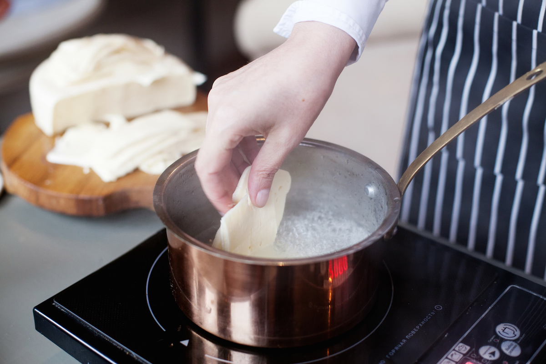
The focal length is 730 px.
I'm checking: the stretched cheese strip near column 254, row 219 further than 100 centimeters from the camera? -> No
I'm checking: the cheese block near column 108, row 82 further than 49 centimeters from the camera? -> Yes
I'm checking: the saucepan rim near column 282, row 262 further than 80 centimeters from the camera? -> No
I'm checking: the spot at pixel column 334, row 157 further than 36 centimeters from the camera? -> Yes
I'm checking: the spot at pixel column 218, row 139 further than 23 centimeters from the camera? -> Yes
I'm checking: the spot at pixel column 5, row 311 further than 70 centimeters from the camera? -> No
